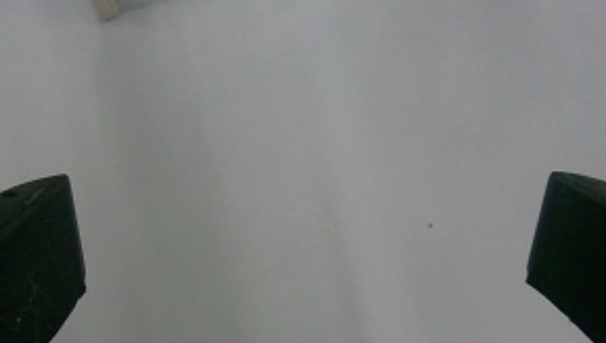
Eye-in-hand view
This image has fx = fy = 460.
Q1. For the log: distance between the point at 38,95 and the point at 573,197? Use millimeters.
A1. 241 millimeters

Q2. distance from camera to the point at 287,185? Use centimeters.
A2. 23.1 centimeters

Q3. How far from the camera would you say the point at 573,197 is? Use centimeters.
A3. 8.3 centimeters

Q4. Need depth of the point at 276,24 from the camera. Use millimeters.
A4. 238 millimeters

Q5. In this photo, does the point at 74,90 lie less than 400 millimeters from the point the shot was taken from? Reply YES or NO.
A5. YES

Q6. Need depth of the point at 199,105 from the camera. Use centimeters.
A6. 23.3 centimeters

